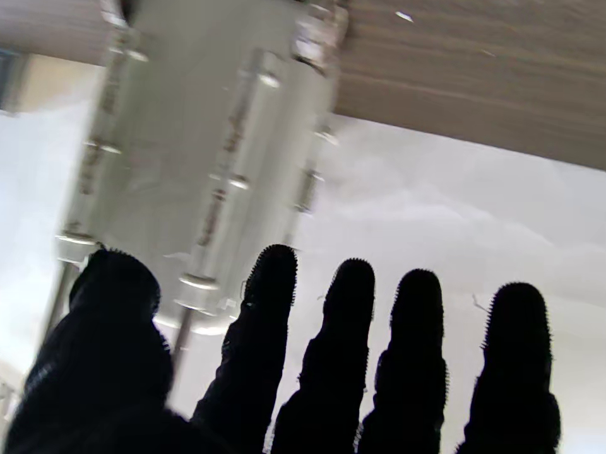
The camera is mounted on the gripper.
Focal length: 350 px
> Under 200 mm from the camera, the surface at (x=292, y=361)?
No
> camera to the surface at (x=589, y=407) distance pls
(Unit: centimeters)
~32.4 cm
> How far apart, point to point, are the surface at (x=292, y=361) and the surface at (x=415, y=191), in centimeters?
~26.2 cm
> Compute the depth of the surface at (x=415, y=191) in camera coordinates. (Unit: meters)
~0.430 m
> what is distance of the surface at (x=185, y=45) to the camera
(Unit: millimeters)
~249 mm
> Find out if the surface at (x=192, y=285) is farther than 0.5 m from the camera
No
